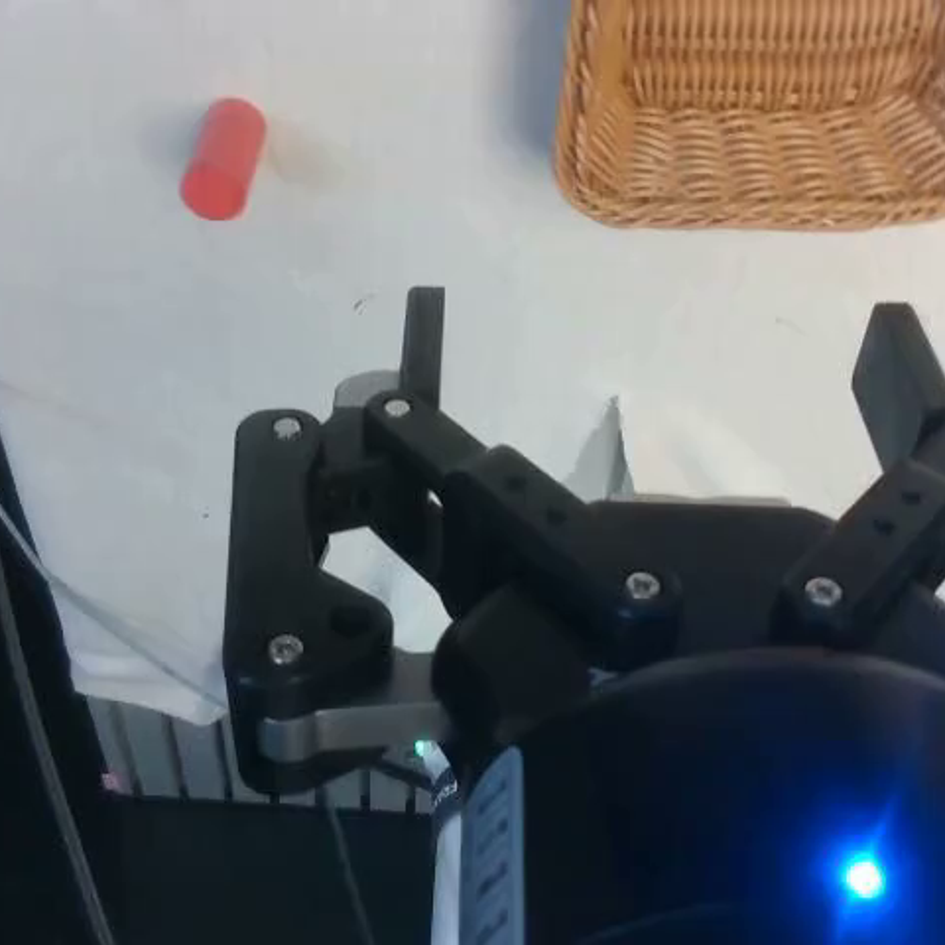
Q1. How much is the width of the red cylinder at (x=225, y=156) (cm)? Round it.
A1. Measured across, the red cylinder at (x=225, y=156) comes to 3 centimeters.

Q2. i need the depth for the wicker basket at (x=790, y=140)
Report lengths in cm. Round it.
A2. Measured from the camera, the wicker basket at (x=790, y=140) is 55 centimeters away.

